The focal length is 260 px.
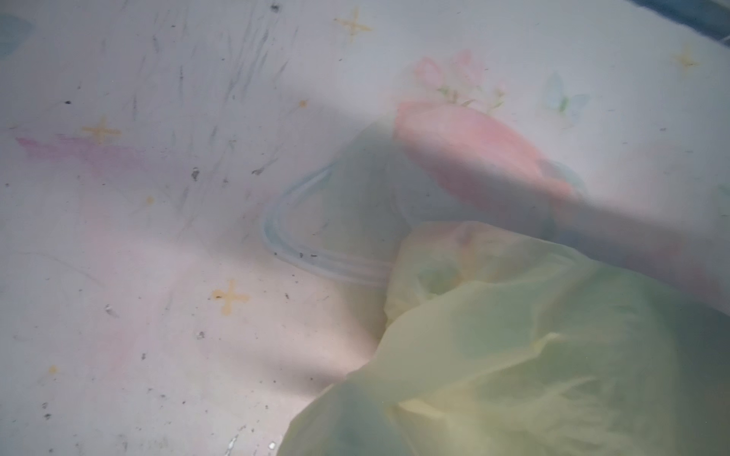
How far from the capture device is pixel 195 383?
0.174 m

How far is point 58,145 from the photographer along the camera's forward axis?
0.169 m

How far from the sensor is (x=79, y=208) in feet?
0.554

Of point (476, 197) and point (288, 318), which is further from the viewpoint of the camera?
point (476, 197)

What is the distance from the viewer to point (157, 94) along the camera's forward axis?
180 millimetres

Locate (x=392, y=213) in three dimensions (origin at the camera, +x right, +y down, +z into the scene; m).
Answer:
(0.029, -0.024, 0.201)

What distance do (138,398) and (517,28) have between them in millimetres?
403

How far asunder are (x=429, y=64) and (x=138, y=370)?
0.303 meters

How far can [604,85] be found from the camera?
0.791 feet

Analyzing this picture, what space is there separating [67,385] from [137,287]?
0.069 meters

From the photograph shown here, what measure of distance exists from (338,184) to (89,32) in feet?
0.632

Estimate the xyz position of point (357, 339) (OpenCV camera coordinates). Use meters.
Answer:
(0.001, 0.066, 0.192)

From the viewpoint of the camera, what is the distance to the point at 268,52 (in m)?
0.193

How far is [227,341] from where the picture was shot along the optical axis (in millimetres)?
178

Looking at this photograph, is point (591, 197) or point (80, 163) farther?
point (591, 197)

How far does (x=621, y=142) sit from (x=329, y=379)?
33.0 cm

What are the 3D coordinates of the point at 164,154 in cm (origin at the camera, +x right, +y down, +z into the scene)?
(-13.4, -6.0, 17.8)

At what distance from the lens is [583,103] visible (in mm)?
236

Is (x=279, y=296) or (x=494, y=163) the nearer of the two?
(x=279, y=296)

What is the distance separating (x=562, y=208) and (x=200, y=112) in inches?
11.95

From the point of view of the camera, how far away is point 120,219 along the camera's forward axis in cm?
17.2
